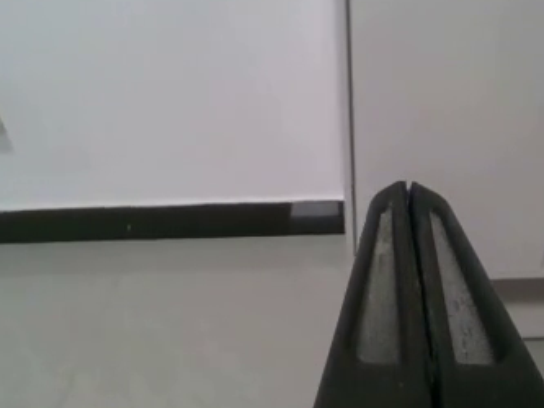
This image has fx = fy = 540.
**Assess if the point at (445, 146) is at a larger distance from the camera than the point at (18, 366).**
no

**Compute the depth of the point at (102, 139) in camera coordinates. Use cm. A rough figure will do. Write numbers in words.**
seventy-nine centimetres

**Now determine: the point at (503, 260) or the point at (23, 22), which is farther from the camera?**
the point at (23, 22)

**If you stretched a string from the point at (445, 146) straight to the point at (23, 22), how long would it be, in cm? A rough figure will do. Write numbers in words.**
fifty-three centimetres

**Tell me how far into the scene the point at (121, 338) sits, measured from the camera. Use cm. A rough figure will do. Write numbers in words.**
seventy-four centimetres

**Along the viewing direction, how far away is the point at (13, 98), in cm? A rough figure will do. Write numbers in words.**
seventy-seven centimetres

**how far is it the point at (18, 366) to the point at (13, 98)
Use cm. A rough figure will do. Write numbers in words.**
thirty-five centimetres

